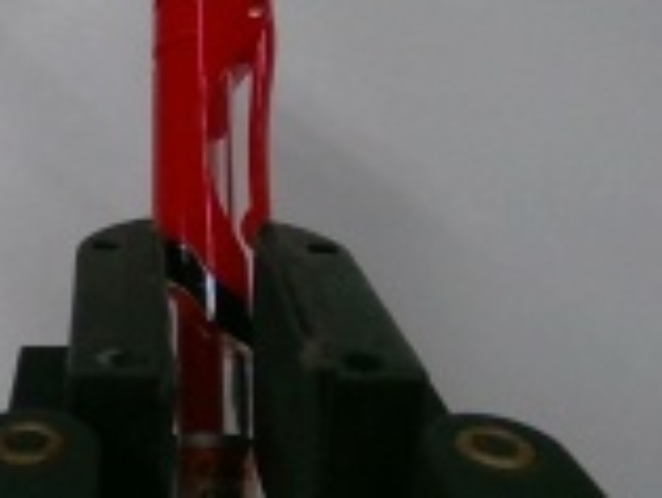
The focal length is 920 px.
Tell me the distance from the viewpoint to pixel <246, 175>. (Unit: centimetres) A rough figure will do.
10 centimetres
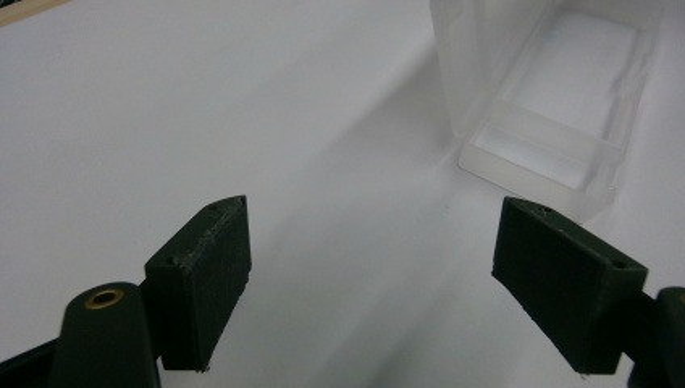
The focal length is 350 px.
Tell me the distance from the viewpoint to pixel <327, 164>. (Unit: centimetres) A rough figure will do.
20 centimetres
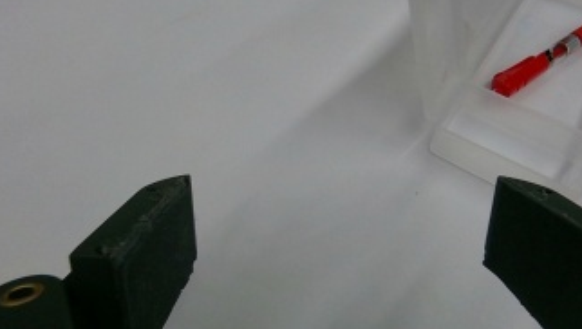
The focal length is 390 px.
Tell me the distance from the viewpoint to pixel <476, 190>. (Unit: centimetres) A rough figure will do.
19 centimetres
